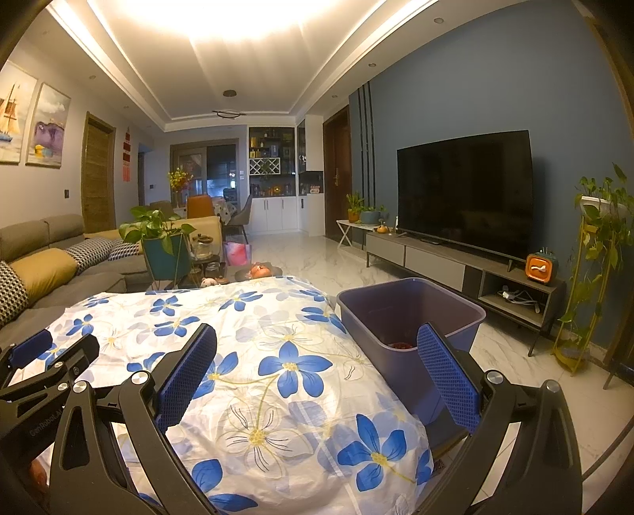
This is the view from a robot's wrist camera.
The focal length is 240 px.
The spot at pixel column 171, row 114 sits 3.4 m from the camera.
The spot at pixel column 335, row 288 sits 2.1 m from the camera.
The spot at pixel column 494, row 264 sits 1.3 m from the camera.
The spot at pixel column 254, row 168 sits 4.7 m from the camera.
The spot at pixel column 109, row 223 sits 2.5 m from the camera.
The spot at pixel column 126, row 228 sits 0.6 m from the camera.
